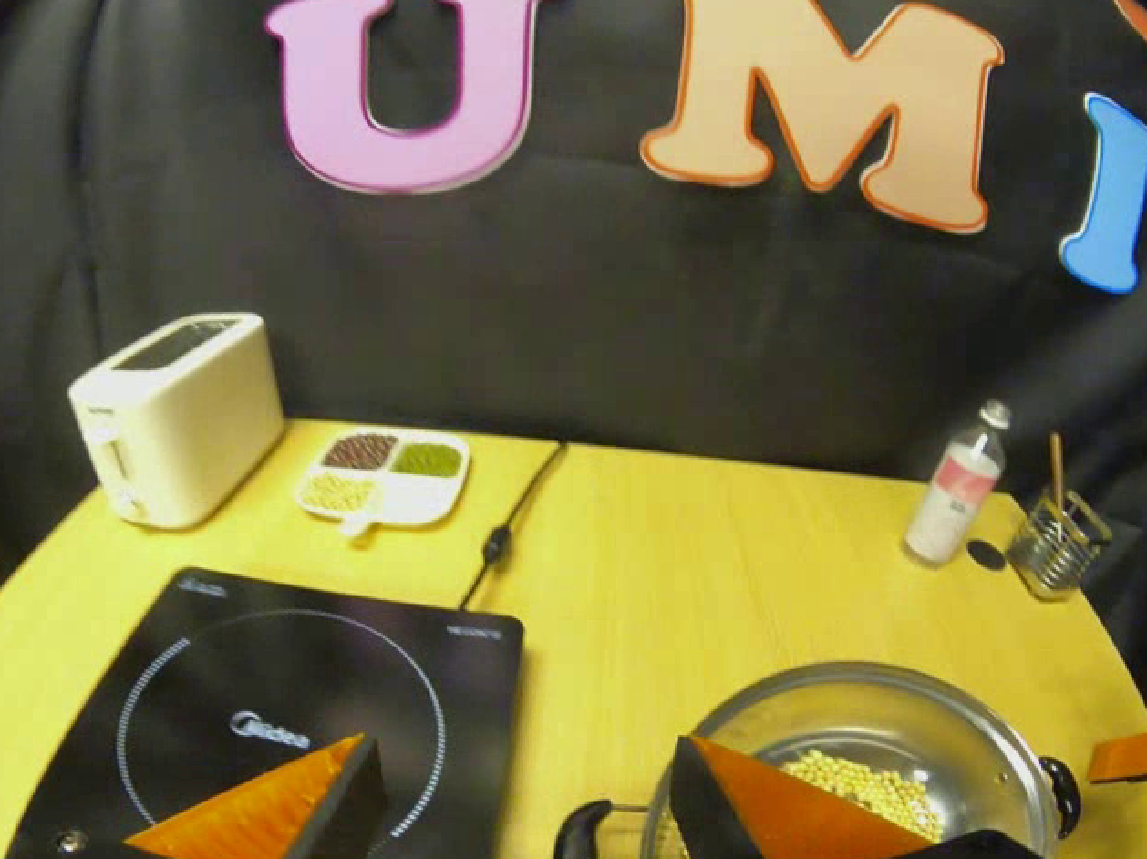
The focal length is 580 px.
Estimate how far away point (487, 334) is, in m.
0.563
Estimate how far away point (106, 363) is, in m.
0.427
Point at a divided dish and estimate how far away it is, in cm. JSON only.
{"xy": [383, 475], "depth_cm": 54.0}
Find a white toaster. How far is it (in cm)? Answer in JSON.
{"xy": [177, 416], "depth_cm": 43.0}
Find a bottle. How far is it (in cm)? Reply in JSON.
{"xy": [956, 486], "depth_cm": 41.1}
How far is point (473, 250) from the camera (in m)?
0.507
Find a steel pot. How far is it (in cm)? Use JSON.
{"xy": [929, 719], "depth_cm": 26.4}
